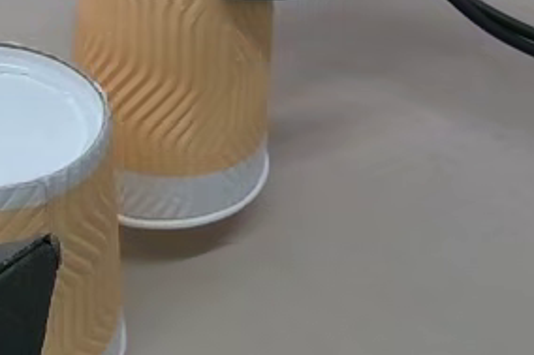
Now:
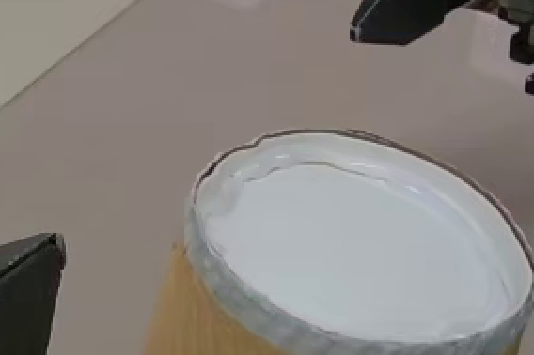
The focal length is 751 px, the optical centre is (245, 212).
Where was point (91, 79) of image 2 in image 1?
out of view
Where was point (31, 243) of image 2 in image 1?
on the gripper
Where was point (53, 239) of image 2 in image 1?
on the gripper
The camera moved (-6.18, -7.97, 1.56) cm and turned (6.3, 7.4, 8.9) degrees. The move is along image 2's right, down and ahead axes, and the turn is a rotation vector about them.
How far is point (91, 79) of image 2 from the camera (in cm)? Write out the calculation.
Match in image 1: out of view, so can't triangulate
Estimated depth ≈ 47.3 cm
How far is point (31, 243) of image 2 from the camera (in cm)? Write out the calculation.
Match in image 1: it moves with the camera, so can't triangulate
Estimated depth ≈ 9.4 cm
